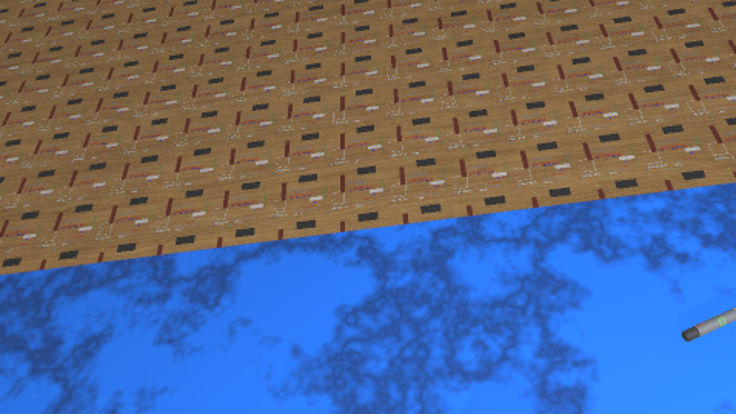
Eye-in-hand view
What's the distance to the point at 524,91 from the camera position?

roughly 177 centimeters

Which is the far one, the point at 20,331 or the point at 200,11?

the point at 200,11

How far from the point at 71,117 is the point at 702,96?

roughly 177 centimeters

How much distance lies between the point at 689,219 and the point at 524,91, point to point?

roughly 133 centimeters

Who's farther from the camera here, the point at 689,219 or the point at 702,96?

the point at 702,96

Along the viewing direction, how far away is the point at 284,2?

roughly 223 centimeters

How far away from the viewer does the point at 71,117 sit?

roughly 203 centimeters

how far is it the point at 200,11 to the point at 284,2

roughly 29 centimeters

